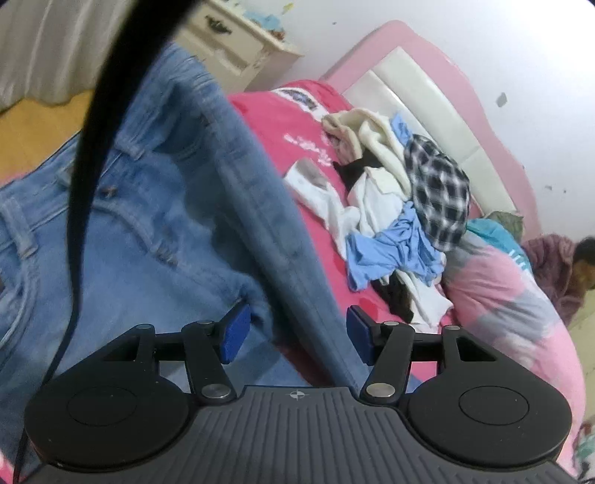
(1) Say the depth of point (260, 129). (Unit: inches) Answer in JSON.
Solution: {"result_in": 18.0}
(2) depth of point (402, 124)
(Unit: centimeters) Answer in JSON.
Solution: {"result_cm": 65.5}
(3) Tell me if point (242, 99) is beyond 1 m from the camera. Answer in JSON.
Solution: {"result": false}
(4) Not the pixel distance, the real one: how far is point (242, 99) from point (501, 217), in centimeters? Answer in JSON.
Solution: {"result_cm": 136.4}
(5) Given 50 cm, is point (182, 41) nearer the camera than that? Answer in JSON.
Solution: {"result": false}
